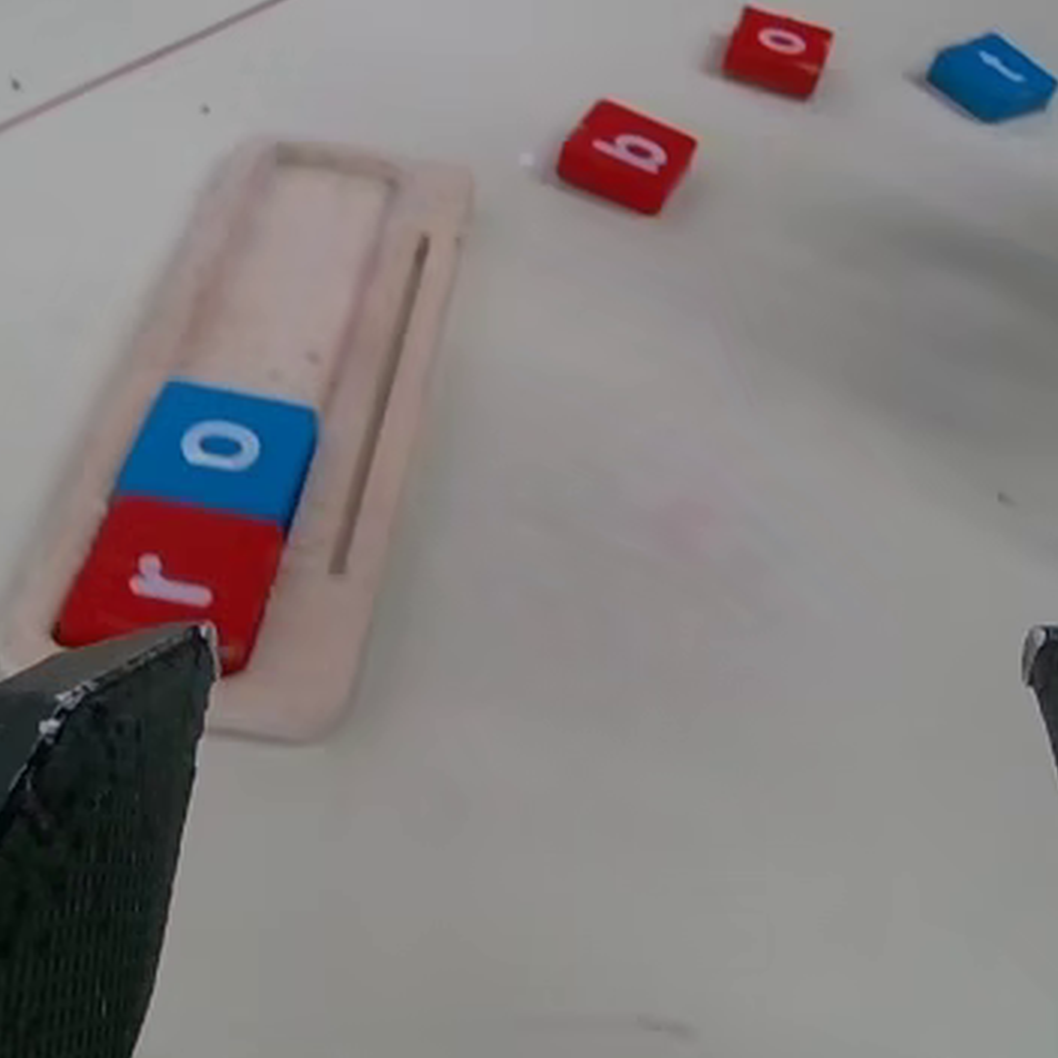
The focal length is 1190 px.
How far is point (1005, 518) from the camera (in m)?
0.245
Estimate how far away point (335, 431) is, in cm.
22.9
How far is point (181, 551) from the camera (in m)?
0.202
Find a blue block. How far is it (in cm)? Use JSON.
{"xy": [996, 73], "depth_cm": 35.5}
